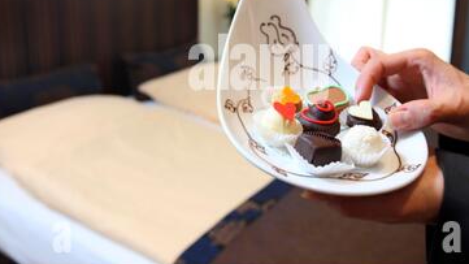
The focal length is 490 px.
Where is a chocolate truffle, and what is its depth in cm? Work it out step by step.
Position in the image: (318, 148)
Edges: (295, 142), (341, 154)
Size in the image = √((341 − 295)² + (154 − 142)²) = 48 px
Actual size ≈ 3.7 cm
Distance from the camera = focal length × actual size ÷ size in the image = 490 × 3.7 ÷ 48 = 37.8 cm
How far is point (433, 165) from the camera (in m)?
0.40
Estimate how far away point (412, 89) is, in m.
0.51
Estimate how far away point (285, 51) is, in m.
0.49
